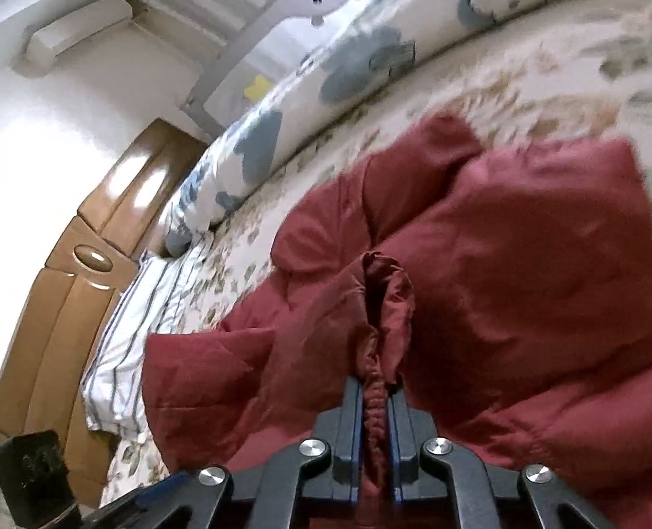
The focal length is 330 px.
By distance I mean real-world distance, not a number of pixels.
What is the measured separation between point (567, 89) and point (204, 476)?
16.07 inches

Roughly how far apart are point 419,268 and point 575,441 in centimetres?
11.4

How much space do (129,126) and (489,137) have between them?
5.926ft

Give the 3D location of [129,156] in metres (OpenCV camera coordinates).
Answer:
(-0.991, -0.553, 1.360)

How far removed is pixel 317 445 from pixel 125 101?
206.7cm

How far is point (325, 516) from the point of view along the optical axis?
63mm

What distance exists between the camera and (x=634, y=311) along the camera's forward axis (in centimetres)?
8.7

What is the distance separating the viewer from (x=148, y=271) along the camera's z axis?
113.7 cm

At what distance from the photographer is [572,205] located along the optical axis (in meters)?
0.11

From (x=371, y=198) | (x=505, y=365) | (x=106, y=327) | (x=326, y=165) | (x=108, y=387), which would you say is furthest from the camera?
(x=106, y=327)

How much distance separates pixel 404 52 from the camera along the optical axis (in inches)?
21.17

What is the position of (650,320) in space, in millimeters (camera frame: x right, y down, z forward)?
(129, 19, 81)

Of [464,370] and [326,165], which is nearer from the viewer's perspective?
[464,370]

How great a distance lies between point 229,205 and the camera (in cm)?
98.0

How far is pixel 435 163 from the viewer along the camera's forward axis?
250mm

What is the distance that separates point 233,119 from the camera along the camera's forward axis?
1.56m

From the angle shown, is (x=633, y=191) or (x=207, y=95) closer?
(x=633, y=191)

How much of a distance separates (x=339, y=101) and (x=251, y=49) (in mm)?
945

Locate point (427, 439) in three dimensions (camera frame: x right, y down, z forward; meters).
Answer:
(0.027, 0.048, 0.077)

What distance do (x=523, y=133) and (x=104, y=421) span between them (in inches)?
49.62

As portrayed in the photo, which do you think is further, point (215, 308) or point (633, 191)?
point (215, 308)

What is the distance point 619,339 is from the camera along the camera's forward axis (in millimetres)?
90

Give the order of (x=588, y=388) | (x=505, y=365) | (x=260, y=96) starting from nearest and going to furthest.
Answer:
(x=588, y=388) → (x=505, y=365) → (x=260, y=96)
